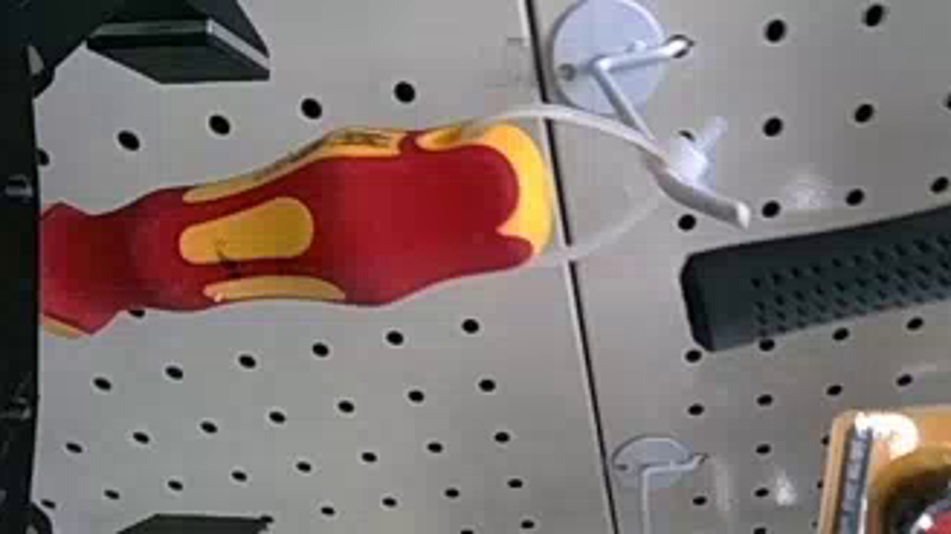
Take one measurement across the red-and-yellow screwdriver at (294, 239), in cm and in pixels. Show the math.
True size ≈ 2.6 cm
Opposite edges: (286, 157), (300, 301)
Size in the image = sqrt((300 - 286)^2 + (301 - 157)^2) = 145 px
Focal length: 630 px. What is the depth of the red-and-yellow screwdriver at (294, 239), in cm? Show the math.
Distance = focal length * true size / size in the image = 630 * 2.6 / 145 = 11.3 cm
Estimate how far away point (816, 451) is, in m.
0.280
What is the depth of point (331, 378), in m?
0.246
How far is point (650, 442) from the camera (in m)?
0.269
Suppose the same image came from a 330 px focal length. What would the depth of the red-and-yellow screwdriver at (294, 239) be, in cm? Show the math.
Distance = focal length * true size / size in the image = 330 * 2.6 / 145 = 5.9 cm
